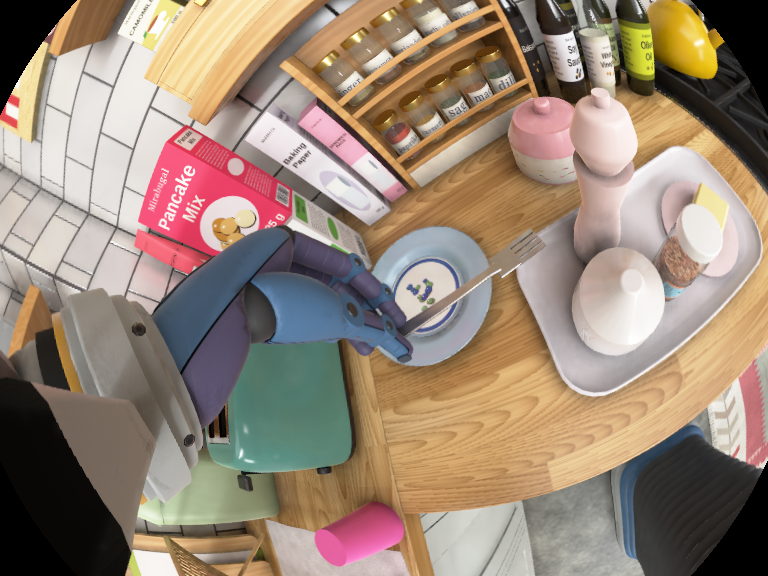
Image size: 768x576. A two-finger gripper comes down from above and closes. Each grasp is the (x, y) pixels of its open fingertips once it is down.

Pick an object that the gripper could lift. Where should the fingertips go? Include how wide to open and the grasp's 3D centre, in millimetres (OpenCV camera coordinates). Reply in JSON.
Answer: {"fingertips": [[333, 513], [368, 563]], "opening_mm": 85, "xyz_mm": [-43, 317, 206]}

